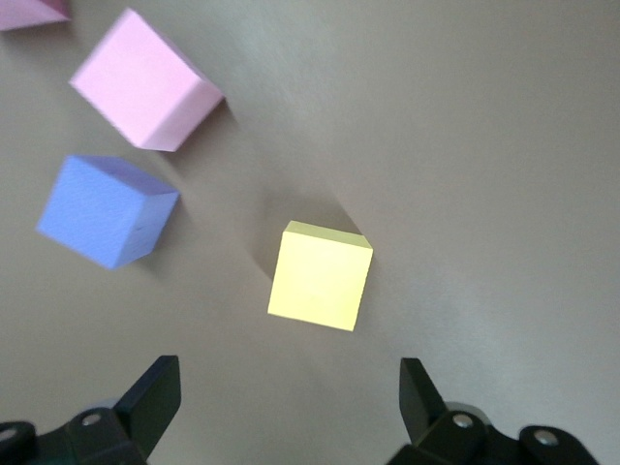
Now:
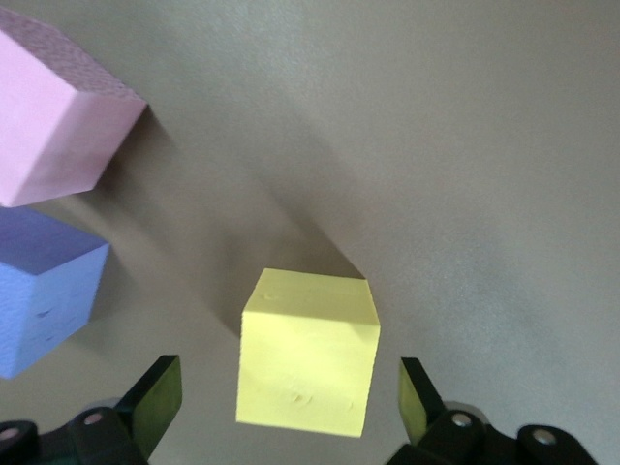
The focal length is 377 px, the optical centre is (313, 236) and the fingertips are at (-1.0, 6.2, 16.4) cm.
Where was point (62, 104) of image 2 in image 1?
[188, 85]
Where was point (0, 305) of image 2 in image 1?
[118, 214]
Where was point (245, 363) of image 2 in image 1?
[280, 269]
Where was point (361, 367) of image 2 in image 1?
[357, 279]
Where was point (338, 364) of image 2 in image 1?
[342, 275]
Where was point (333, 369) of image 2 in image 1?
[338, 278]
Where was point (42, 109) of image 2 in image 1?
[174, 87]
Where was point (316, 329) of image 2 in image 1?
[330, 248]
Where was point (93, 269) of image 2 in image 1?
[167, 209]
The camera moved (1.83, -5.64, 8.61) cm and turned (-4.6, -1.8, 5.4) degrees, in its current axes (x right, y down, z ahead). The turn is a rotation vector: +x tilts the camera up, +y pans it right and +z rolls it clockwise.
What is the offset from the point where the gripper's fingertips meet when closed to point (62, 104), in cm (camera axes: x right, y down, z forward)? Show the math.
Same point in image 1: (188, 85)
Lens distortion: small
With the camera's turn undone = (188, 85) rotated by (4.6, 1.8, -5.4) degrees = (182, 63)
Parallax in x = 182 - 62 = 120 px
Pixels from centre = 182 - 313 = -131 px
Depth = (focal length * move right - pixels from centre * move ahead) / parallax = (377 * 1.83 - (-131) * 8.61) / 120 = (689.91 - (-1127.91)) / 120 = 1817.82 / 120 = 15.1 cm
Right of the camera = (x - centre x) * depth / focal length = (62 - 313) * 15.1 / 377 = -10.1 cm
Down from the camera = (y - centre y) * depth / focal length = (104 - 236) * 15.1 / 377 = -5.3 cm
Offset = (right, down, depth) - fingertips = (-10.1, -5.3, 15.1) - (-1.0, 6.2, 16.4) = (-9.1, -11.5, -1.3) cm
Between the fingers? no
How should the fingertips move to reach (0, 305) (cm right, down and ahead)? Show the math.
Same point in image 1: (118, 214)
Lens distortion: small
With the camera's turn undone = (118, 214) rotated by (4.6, 1.8, -5.4) degrees = (129, 202)
Parallax in x = 129 - 0 = 129 px
Pixels from centre = 129 - 313 = -184 px
Depth = (focal length * move right - pixels from centre * move ahead) / parallax = (377 * 1.83 - (-184) * 8.61) / 129 = (689.91 - (-1584.24)) / 129 = 2274.15 / 129 = 17.6 cm
Right of the camera: about -14.8 cm
Down from the camera: about 3.3 cm
Offset = (right, down, depth) - fingertips = (-14.8, 3.3, 17.6) - (-1.0, 6.2, 16.4) = (-13.8, -2.9, 1.2) cm
Between the fingers? no
